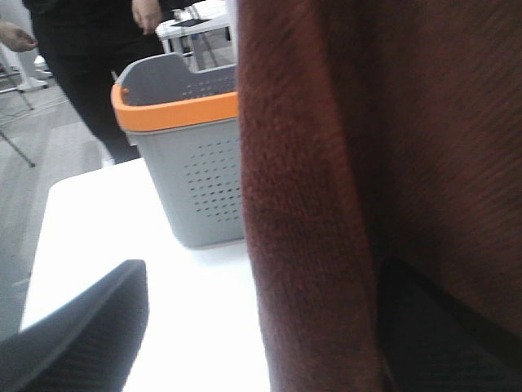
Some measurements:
Measure the gap from the fingertips to the grey basket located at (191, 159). (in m) 0.242 meters away.
